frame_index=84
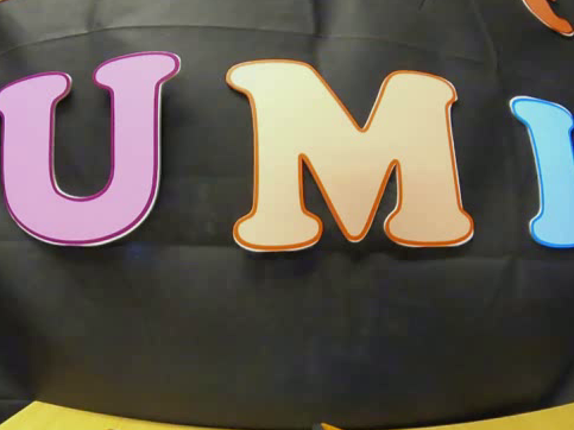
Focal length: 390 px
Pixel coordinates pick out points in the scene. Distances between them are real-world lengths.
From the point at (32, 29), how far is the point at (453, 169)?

0.737 m.

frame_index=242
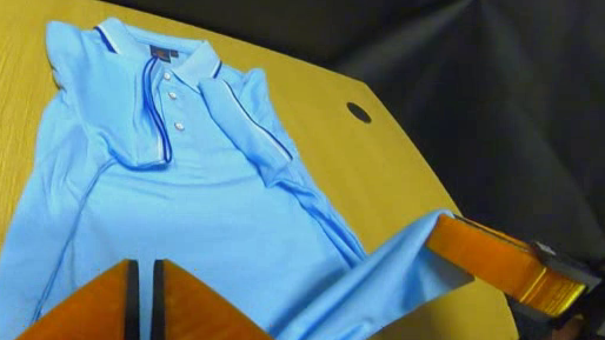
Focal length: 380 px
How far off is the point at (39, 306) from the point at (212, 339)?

0.125 m.

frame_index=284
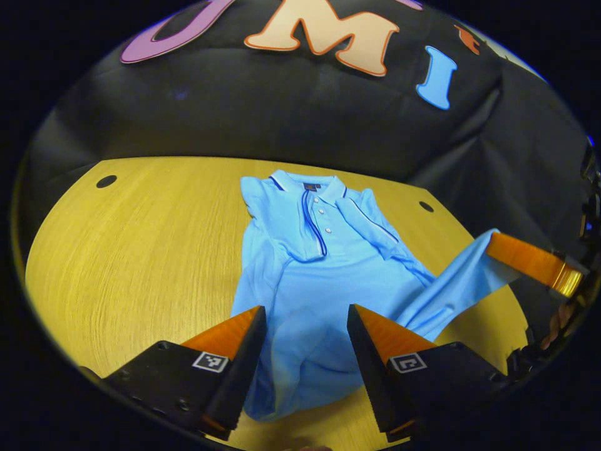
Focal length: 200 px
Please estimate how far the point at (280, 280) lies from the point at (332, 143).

0.394 m.

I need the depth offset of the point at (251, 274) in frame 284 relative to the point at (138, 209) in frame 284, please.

-0.039 m.

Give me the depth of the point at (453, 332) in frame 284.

0.181 m.

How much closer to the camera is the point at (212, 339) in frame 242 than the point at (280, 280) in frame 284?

0.114 m.

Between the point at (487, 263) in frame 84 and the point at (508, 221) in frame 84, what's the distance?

0.080 m.

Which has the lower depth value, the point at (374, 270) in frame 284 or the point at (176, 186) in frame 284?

The point at (374, 270) in frame 284.

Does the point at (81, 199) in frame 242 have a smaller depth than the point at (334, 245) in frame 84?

Yes.

